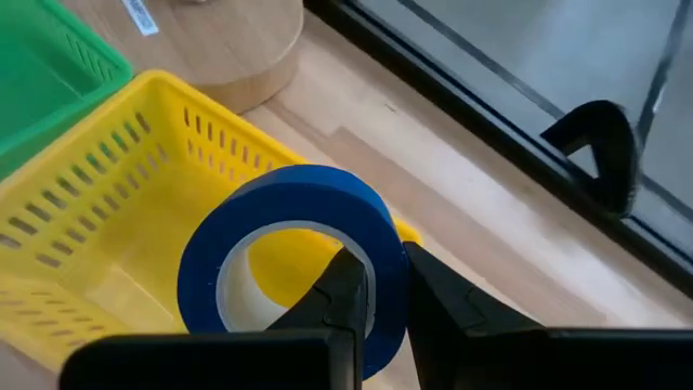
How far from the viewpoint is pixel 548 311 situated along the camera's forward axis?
230 millimetres

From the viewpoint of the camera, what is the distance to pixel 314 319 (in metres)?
0.062

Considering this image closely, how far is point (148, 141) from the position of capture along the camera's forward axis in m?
0.174

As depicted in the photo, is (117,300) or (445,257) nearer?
(117,300)

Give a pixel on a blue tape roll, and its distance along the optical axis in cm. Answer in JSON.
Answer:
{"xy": [284, 257], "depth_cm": 19.7}

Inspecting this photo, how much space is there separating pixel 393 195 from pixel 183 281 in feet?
0.531

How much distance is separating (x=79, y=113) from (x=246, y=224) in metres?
0.113

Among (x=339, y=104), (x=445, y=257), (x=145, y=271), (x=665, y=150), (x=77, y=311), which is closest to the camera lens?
(x=77, y=311)

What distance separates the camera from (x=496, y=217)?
249 millimetres

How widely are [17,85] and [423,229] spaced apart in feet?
0.837

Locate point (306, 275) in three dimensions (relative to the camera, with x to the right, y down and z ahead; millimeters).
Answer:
(-26, 45, 195)

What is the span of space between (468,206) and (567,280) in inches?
3.40

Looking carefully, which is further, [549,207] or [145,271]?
[549,207]

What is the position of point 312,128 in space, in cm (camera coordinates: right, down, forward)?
(-2.9, -4.6, 24.0)

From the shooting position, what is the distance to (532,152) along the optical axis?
259 mm

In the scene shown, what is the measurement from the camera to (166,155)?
7.55 inches

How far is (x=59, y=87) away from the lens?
0.670ft

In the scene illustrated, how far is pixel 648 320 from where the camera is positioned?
246 mm
